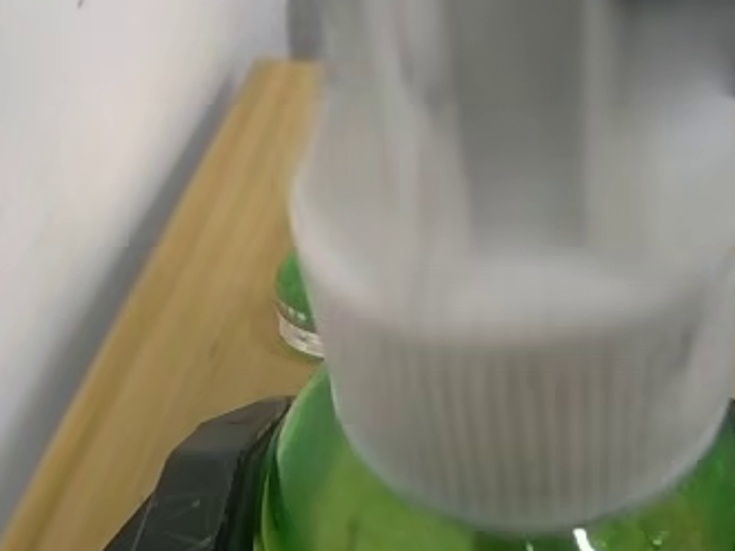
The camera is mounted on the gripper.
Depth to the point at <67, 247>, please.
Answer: 35.7 centimeters.
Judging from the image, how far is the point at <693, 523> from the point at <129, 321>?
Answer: 32.6 centimeters.
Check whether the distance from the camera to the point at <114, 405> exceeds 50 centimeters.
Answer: No.
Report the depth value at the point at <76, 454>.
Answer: 30.9 centimeters.
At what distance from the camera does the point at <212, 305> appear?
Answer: 37.0 centimeters.
